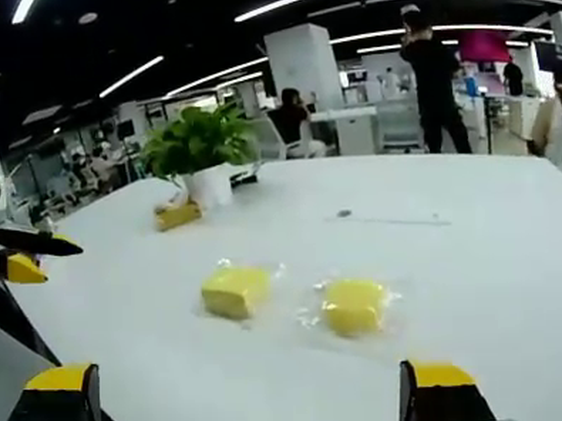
farthest of the potted plant near [192, 148] and the yellow silicone block near [234, 290]: the potted plant
the yellow silicone block near [234, 290] - width: 10 cm
Distance (the potted plant near [192, 148], the yellow silicone block near [234, 290]): 51 cm
